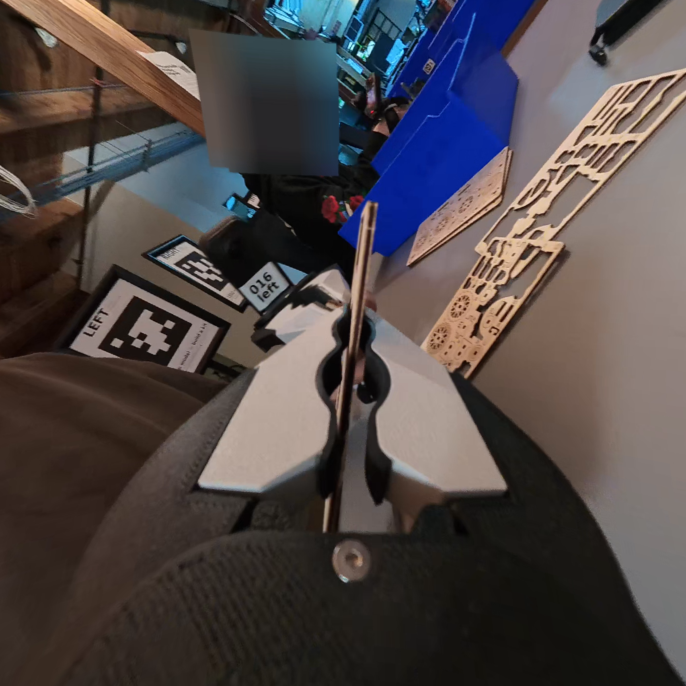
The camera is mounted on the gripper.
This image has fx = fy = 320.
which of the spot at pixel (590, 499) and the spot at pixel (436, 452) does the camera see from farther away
the spot at pixel (590, 499)
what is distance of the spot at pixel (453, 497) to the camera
6.3 cm
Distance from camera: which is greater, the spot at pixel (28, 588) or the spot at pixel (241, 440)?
the spot at pixel (28, 588)
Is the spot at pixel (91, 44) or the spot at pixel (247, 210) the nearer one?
the spot at pixel (91, 44)
